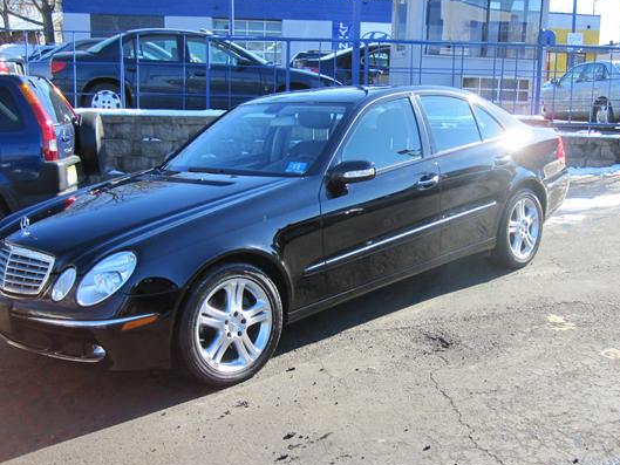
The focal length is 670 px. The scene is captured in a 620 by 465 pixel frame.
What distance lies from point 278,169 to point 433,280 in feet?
6.28

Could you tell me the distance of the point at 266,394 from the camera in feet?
12.1

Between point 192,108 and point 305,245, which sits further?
point 192,108

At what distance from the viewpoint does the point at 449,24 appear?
1490 centimetres

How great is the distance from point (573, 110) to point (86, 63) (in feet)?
34.8

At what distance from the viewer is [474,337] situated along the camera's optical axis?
14.4ft

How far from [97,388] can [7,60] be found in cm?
578

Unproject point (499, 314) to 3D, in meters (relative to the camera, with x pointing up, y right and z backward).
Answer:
(-0.59, 1.37, -4.82)

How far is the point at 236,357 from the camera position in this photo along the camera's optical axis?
384cm

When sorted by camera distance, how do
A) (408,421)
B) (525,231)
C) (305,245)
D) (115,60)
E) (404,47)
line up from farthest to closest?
1. (404,47)
2. (115,60)
3. (525,231)
4. (305,245)
5. (408,421)

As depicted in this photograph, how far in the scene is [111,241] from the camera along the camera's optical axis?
348cm

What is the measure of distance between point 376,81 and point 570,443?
1205 centimetres

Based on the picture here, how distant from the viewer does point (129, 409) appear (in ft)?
11.6

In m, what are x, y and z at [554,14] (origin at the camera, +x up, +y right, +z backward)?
(12.87, 14.46, -39.61)

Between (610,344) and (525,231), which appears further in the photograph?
(525,231)

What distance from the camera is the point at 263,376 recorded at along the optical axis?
12.8 feet

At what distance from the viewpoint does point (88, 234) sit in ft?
11.7

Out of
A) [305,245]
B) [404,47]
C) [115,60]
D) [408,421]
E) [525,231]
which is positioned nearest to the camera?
[408,421]

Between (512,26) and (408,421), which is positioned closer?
(408,421)

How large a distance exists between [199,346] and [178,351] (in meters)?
0.12

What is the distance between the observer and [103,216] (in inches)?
151

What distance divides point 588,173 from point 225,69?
6150 millimetres

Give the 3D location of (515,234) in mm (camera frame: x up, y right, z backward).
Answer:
(-20, 1765, -5766)
